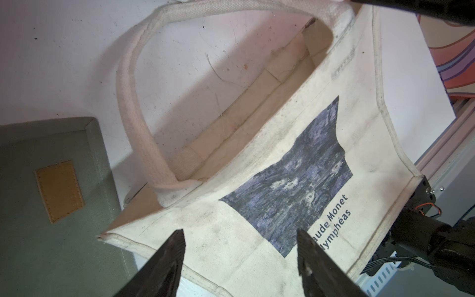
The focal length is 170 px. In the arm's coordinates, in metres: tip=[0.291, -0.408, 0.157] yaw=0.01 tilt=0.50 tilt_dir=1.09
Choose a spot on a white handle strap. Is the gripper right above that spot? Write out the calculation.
White handle strap: pixel (332, 12)
Where the gripper would land: (213, 180)
Gap right in the picture ~ 0.087 m
Gap up in the picture ~ 0.150 m
Picture right, in the arm's axes = (cos(yaw), sin(yaw)) = (cos(0.01), sin(0.01)) = (1.000, 0.010)
Picture up, in the arm's axes = (-sin(yaw), cos(yaw)) = (-0.010, 1.000)
Move = gap right * picture right + gap up * picture up = 0.087 * (1.000, 0.010) + 0.150 * (-0.010, 1.000) = (0.085, 0.151) m
Target = tip + move = (0.291, -0.408) + (0.085, 0.151) = (0.376, -0.257) m
Length of the move = sqrt(0.085**2 + 0.151**2) = 0.173 m
Lined up (within 0.02 m)? 0.173 >= 0.02, so no
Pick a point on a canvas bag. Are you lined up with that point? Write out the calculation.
Canvas bag: pixel (324, 174)
Where the gripper would land: (213, 180)
Gap right in the picture ~ 0.177 m
Gap up in the picture ~ 0.000 m
Picture right, in the arm's axes = (cos(yaw), sin(yaw)) = (cos(0.01), sin(0.01)) = (1.000, 0.010)
Picture up, in the arm's axes = (-sin(yaw), cos(yaw)) = (-0.010, 1.000)
Move = gap right * picture right + gap up * picture up = 0.177 * (1.000, 0.010) + 0.000 * (-0.010, 1.000) = (0.177, 0.002) m
Target = tip + move = (0.291, -0.408) + (0.177, 0.002) = (0.468, -0.406) m
Length of the move = sqrt(0.177**2 + 0.002**2) = 0.177 m
Lined up (within 0.02 m)? 0.177 >= 0.02, so no
